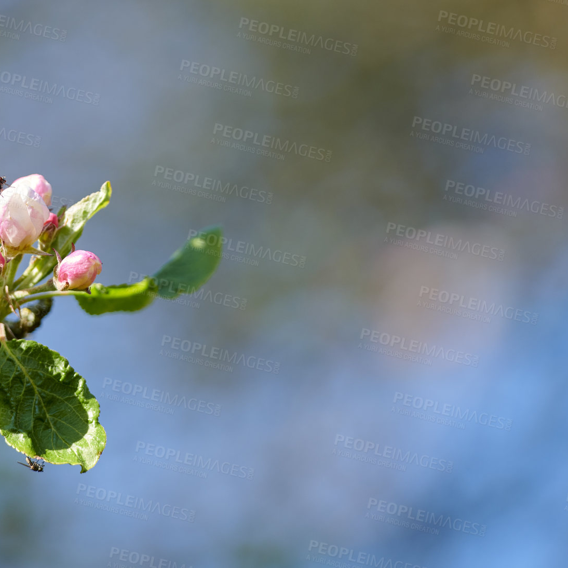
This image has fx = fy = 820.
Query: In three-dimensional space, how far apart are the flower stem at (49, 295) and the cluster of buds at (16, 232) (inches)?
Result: About 0.6 inches, straight-line.
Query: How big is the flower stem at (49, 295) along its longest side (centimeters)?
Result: It measures roughly 1.7 centimeters.
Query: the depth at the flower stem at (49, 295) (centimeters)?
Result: 19.1 centimeters from the camera.
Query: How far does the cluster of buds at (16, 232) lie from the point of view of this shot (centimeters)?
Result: Roughly 18.7 centimeters.
